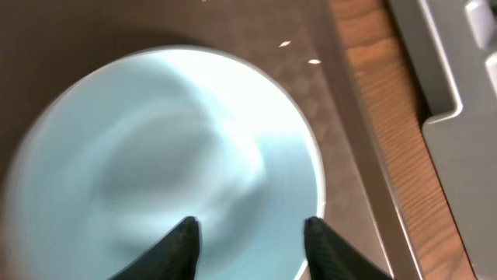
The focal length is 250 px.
Query: fingertips to the small light blue bowl near (173, 139), forward component along the gripper's axis only?
A. 3.5 cm
B. 5.4 cm
Result: B
Query: For alignment with the small light blue bowl near (173, 139), what lateral step should the arm take?
A. right: 4.2 cm
B. left: 4.2 cm
Result: B
Query: In order to align with the brown diamond-textured serving tray near (64, 37), should the arm translate left or right?
A. left
B. right
Result: A
Query: remaining gripper advance to the brown diamond-textured serving tray near (64, 37)?
A. 14.5 cm
B. 7.7 cm
C. 2.2 cm
D. 4.1 cm
Result: B
